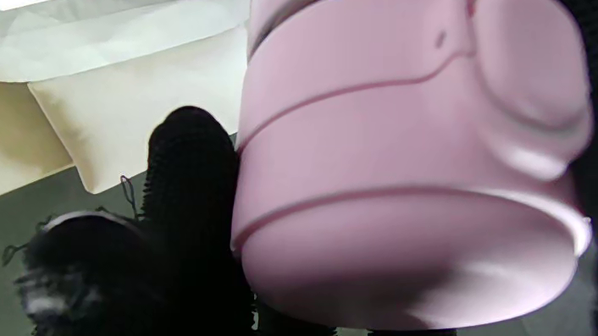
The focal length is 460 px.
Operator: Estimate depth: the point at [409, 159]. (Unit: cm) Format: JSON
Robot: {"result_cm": 6.9}
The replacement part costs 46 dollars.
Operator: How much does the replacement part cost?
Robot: 46 dollars
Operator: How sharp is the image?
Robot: The image is rather soft and blurry, especially in the dark area at the lower left.
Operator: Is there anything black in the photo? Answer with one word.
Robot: Yes
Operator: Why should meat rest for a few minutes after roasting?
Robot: Resting helps the meat hold on to its juices when it is cut.
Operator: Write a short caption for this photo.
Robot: Close-up of a smooth pink object
